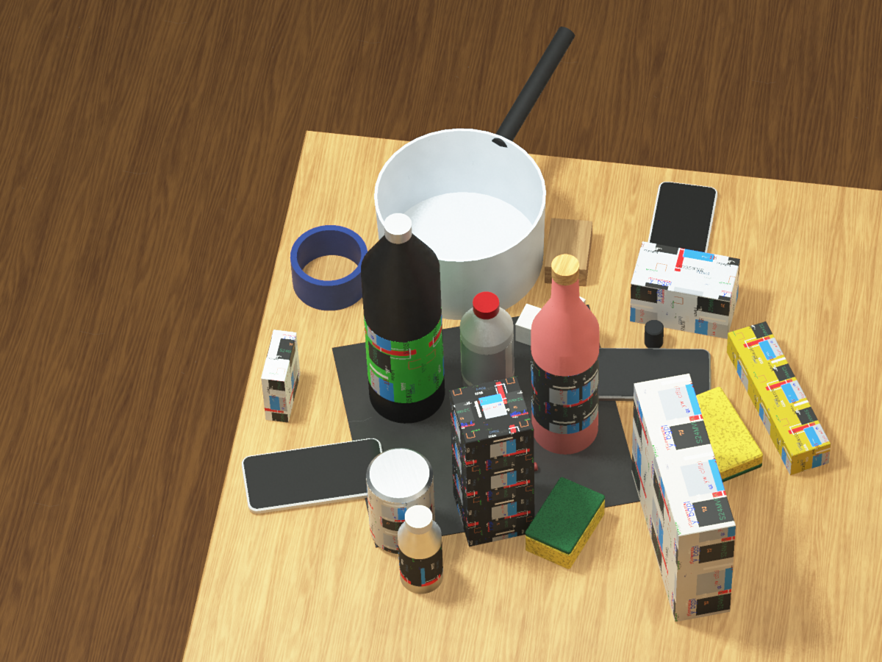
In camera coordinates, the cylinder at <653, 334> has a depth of 4.3 metres.
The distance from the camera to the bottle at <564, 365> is 4.1 metres.
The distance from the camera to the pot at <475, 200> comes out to 4.5 metres.
